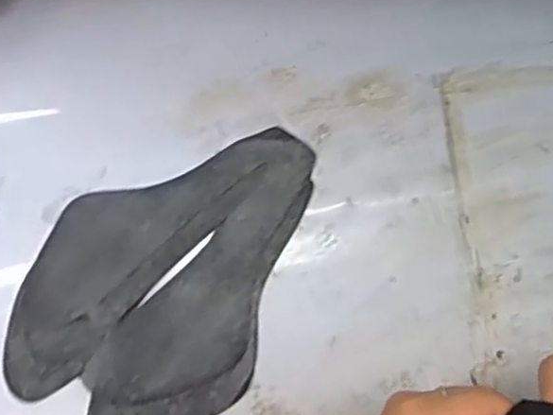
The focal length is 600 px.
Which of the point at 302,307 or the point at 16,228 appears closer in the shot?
the point at 302,307

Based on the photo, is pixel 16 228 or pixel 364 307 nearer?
pixel 364 307

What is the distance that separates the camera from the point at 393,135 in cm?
54.0

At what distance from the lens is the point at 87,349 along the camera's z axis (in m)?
0.511

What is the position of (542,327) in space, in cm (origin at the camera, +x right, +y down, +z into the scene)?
(21.1, 9.7, 45.9)

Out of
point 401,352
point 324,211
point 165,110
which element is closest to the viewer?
point 401,352

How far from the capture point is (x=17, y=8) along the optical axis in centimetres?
65.6

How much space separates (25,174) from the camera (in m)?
0.583

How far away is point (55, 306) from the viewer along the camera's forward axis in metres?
0.527

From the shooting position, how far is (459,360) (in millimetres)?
462

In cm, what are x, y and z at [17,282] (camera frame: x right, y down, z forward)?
(-19.7, 5.6, 54.4)

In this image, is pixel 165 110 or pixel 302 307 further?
pixel 165 110

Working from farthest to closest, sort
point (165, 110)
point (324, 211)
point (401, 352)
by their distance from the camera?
point (165, 110)
point (324, 211)
point (401, 352)

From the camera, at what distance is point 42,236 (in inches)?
22.03

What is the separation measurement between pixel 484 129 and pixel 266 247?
22.2 centimetres

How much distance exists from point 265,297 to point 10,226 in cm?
22.5

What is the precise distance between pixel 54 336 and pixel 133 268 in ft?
0.236

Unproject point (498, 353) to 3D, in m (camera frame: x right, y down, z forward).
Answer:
(0.174, 0.114, 0.458)

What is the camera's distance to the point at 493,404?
1.099ft

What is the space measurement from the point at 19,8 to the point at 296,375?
0.460 m

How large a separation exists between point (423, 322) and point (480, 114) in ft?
0.654

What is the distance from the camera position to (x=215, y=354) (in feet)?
1.612

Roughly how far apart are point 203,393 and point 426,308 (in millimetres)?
178
